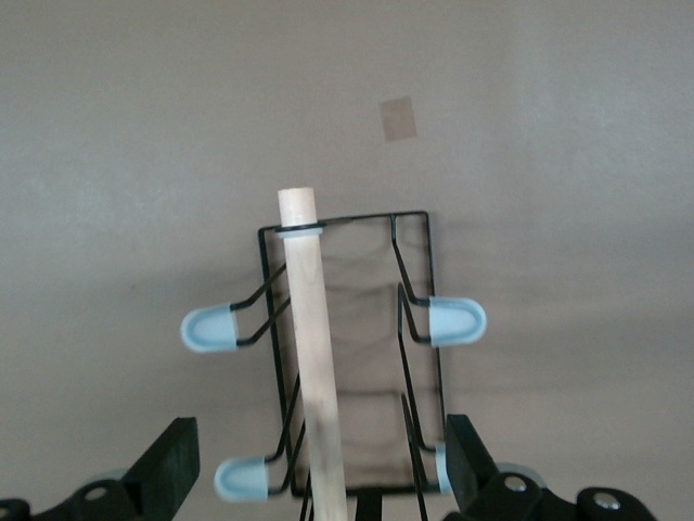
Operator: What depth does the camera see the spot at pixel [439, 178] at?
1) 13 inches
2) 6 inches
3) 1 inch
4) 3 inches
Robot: 1) 13 inches
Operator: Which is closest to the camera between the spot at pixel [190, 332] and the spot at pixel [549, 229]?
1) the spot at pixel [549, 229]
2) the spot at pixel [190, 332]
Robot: 2) the spot at pixel [190, 332]
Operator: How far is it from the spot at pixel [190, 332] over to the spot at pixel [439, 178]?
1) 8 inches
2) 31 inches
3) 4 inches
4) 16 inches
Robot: 1) 8 inches
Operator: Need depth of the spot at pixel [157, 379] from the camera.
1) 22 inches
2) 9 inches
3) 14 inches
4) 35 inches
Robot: 3) 14 inches
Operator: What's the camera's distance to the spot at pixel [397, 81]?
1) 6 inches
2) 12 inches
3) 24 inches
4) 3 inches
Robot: 2) 12 inches
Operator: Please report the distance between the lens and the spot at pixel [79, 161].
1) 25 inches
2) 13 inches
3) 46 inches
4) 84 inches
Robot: 2) 13 inches
